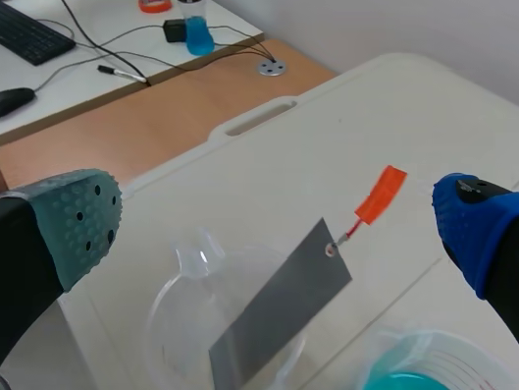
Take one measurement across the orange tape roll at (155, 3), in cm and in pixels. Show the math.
Actual size: about 10.3 cm
Opposite edges: (137, 3), (172, 3)
Size in the image = 172 - 137 = 35 px
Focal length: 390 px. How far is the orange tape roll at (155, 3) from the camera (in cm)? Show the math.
Depth = focal length * actual size / size in the image = 390 * 10.3 / 35 = 114.8 cm
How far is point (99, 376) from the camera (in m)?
0.281
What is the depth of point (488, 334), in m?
0.312
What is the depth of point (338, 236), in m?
0.370
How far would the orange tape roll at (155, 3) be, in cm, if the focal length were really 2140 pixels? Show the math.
Depth = focal length * actual size / size in the image = 2140 * 10.3 / 35 = 629.8 cm
